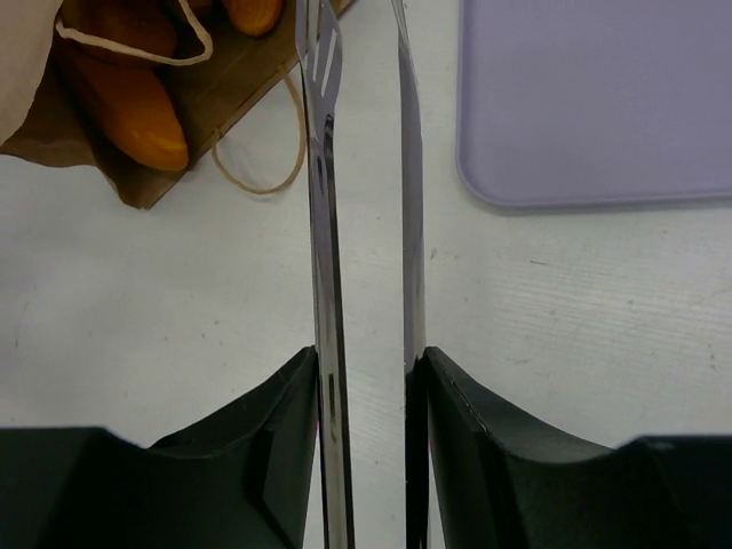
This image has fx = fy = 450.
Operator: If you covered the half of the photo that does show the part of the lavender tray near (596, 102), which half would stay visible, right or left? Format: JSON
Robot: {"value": "left"}
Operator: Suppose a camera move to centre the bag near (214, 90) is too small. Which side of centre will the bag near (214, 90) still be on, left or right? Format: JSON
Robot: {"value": "left"}
